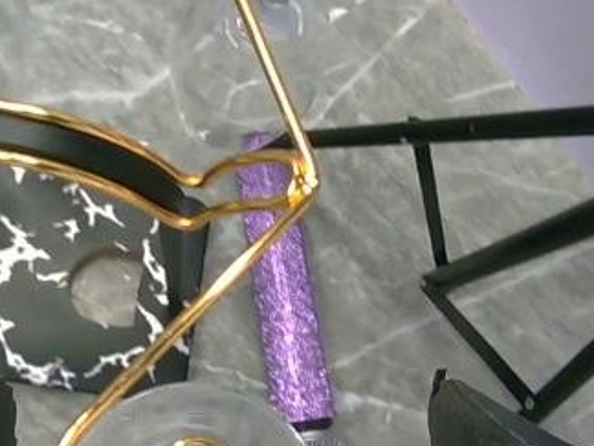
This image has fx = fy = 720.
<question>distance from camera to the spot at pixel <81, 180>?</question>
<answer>approx. 21.6 cm</answer>
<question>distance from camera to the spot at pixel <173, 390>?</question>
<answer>approx. 18.9 cm</answer>
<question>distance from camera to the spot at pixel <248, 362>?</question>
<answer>approx. 48.9 cm</answer>
